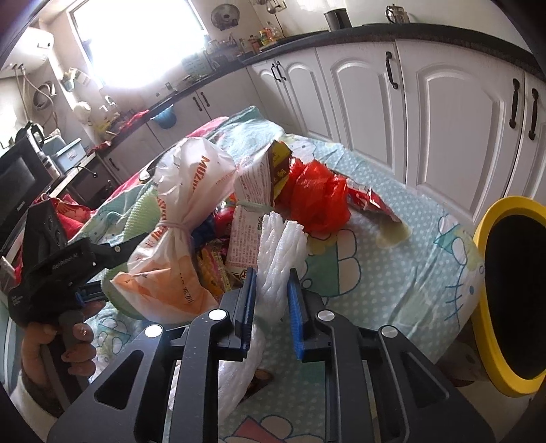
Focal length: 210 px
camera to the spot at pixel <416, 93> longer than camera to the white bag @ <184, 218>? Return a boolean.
true

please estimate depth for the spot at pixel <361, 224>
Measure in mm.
The depth is 175 mm.

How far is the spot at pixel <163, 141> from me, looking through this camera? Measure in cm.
128.9 cm.

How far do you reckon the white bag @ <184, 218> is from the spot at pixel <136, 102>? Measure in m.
Straight line: 2.054 m.

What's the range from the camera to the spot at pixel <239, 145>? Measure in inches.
Roughly 14.7 in from the viewpoint.

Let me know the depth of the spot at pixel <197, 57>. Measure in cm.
Roughly 139.7 cm from the viewpoint.

